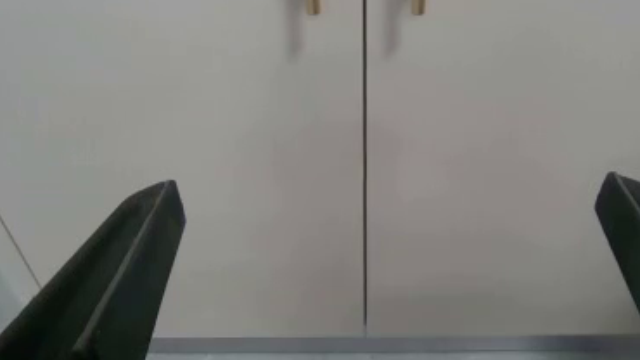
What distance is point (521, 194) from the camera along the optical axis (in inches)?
23.56

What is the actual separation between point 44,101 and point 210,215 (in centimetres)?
19.7

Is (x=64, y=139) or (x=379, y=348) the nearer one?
(x=64, y=139)

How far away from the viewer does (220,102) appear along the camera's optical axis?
1.768ft

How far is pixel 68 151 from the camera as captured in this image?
57.5 centimetres

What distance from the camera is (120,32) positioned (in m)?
0.497

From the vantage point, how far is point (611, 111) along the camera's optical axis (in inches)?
20.76

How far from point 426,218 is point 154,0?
0.351 metres

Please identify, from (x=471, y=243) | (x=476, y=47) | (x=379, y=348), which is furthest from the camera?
(x=379, y=348)

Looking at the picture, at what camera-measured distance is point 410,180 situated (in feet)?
1.947

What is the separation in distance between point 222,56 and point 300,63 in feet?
0.224

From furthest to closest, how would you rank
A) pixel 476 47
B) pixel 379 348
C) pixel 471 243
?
pixel 379 348 → pixel 471 243 → pixel 476 47

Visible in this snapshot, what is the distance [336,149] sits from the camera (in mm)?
572

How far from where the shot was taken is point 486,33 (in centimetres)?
48.6

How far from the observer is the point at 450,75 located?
1.683 ft

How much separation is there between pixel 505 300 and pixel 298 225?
11.65 inches

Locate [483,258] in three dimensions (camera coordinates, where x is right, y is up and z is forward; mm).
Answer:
(199, -95, 665)

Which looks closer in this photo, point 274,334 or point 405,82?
point 405,82

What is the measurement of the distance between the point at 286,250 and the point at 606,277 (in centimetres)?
40.0

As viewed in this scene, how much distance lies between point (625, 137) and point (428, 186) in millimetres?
201

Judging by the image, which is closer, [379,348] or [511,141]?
[511,141]

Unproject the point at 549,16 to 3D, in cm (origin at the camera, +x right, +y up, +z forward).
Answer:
(19.4, 13.8, 47.3)

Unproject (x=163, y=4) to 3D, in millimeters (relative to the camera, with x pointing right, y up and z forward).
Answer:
(-127, 143, 481)
